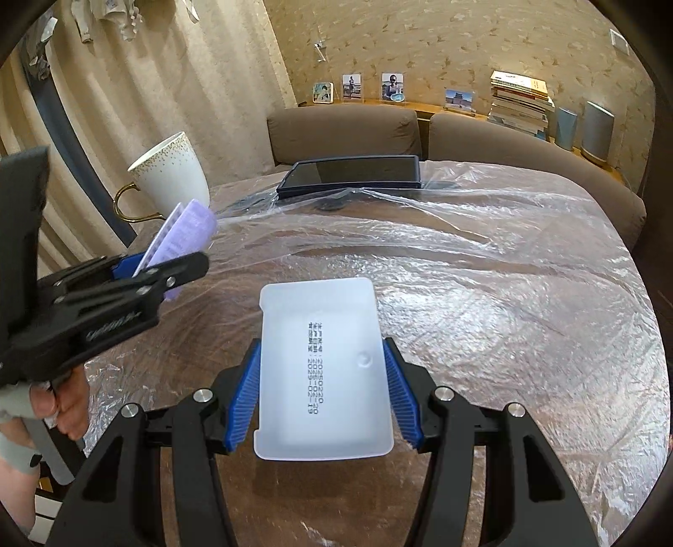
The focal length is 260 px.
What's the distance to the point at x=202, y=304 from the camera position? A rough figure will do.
0.22 metres
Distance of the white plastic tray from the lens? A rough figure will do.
0.09 metres
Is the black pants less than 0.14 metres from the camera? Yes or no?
Not in frame
